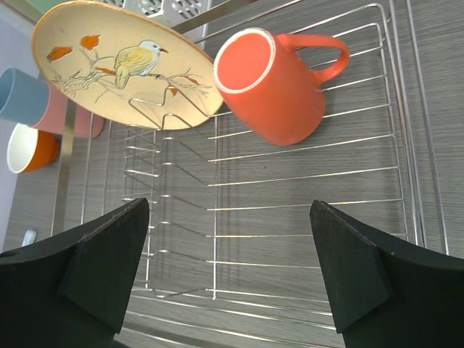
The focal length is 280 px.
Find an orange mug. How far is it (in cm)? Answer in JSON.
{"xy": [266, 83], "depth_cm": 21.5}
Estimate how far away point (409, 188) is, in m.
0.262
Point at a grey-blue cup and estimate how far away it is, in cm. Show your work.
Pixel: (23, 93)
Edges: (16, 122), (27, 74)
Size in pixels = √((27 − 16)² + (122 − 74)²) = 49 px
Actual size ≈ 7.2 cm
Depth = focal length × actual size / size in pixels = 280 × 7.2 / 49 = 41.1 cm
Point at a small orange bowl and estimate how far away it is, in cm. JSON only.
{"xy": [38, 141], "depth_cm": 52.7}
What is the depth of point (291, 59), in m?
0.222
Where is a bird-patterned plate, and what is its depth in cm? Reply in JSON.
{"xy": [121, 64], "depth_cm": 30.9}
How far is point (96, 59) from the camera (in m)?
0.304
